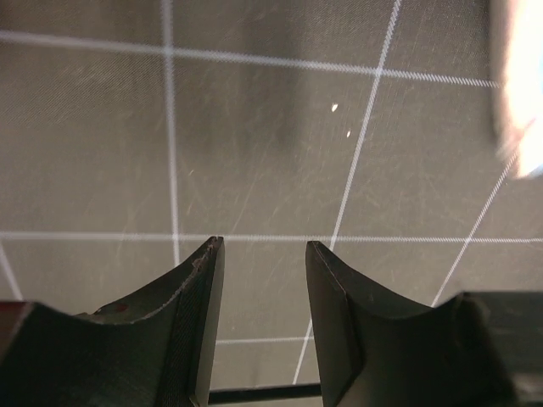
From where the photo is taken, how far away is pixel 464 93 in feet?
0.598

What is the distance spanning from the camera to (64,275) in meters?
0.215

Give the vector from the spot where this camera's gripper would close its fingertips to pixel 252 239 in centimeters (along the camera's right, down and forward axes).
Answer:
(-1.0, 0.4, 6.9)

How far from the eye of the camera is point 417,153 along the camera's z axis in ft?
0.652

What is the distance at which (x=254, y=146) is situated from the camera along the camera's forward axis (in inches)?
7.24

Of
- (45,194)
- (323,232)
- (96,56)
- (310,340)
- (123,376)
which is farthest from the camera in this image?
(310,340)

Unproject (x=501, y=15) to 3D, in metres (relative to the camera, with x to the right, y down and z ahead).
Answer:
(0.113, -0.093, 0.162)

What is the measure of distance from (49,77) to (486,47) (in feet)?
0.707

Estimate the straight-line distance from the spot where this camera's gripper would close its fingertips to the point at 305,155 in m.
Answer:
0.067

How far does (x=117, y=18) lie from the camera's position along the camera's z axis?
0.472 feet

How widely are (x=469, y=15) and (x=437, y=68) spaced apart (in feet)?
0.085

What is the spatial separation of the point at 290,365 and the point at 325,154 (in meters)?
0.209

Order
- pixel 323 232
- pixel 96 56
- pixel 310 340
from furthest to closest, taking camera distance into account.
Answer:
pixel 310 340 → pixel 323 232 → pixel 96 56

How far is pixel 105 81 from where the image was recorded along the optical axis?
157 mm

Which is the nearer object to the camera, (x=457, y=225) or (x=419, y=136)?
(x=419, y=136)

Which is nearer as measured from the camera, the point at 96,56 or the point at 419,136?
the point at 96,56

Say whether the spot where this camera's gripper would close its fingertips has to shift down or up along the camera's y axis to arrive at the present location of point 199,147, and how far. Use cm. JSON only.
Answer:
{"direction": "up", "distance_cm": 5.0}

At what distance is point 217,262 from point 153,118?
8.7 centimetres

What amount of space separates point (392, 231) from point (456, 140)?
0.071 m

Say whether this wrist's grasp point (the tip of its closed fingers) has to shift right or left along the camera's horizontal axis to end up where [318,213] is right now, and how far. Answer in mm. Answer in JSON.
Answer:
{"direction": "right", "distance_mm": 33}

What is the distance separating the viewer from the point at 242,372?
300 mm

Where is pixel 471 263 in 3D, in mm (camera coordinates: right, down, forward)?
(155, 45, 258)

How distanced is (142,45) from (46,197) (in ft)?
0.334

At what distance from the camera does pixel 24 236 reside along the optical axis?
19.6 cm

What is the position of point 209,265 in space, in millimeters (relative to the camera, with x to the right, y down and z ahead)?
(-21, 20, 111)

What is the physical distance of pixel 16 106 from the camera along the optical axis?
6.21 inches

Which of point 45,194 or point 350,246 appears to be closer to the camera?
point 45,194
